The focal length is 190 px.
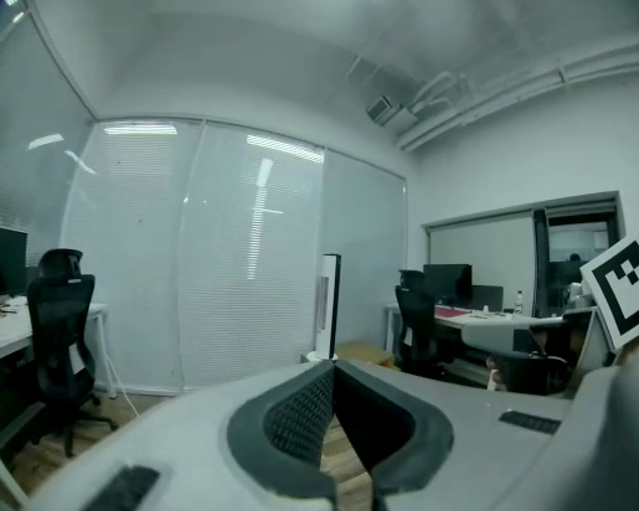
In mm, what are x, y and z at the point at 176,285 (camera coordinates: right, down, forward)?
(-1086, 214, 1227)

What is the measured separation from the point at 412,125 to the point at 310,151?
147.8cm

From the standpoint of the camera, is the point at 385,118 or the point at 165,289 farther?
the point at 385,118

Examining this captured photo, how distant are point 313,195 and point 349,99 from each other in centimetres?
147.0

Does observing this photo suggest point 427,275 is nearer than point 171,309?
No

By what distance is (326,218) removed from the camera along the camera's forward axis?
1767 mm

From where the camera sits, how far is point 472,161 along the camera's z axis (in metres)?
1.638

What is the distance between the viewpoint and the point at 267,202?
1.549 metres

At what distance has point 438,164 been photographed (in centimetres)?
206.9

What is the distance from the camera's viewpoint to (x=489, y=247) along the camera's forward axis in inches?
61.04

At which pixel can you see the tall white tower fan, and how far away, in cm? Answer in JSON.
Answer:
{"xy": [329, 306], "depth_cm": 135.7}

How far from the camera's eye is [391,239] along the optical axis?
2099 millimetres

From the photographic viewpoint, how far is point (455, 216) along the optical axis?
183.6cm

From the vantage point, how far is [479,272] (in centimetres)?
162.8

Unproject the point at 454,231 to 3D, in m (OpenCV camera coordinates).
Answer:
(1.640, -0.321, 1.961)

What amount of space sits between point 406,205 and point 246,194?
6.121 feet

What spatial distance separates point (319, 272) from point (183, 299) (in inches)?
45.45

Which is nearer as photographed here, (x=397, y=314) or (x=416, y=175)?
(x=397, y=314)
